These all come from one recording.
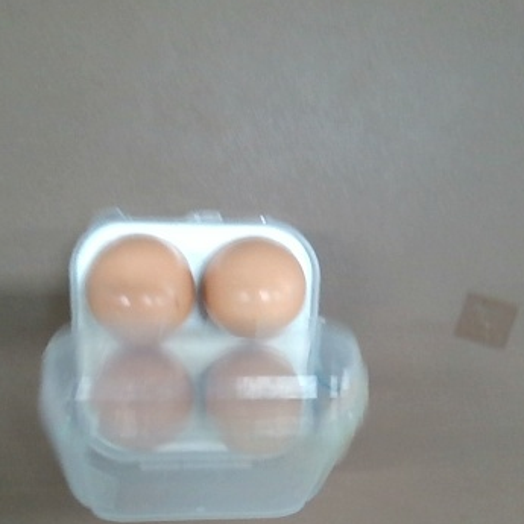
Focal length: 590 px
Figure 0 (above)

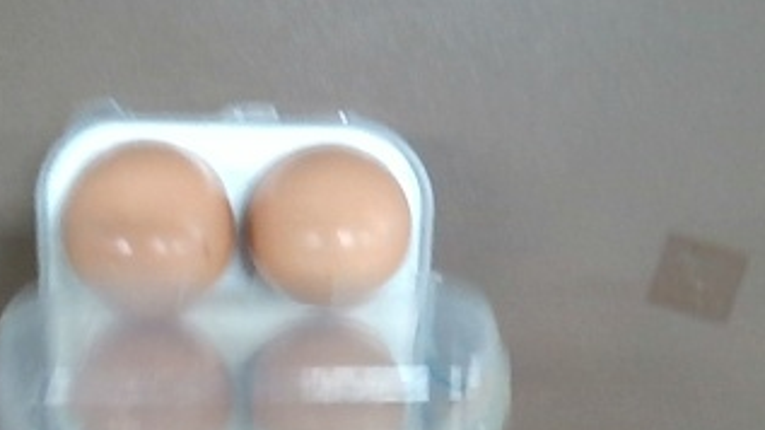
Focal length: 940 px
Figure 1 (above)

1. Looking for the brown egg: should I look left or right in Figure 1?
left
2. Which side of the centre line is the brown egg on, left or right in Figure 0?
left
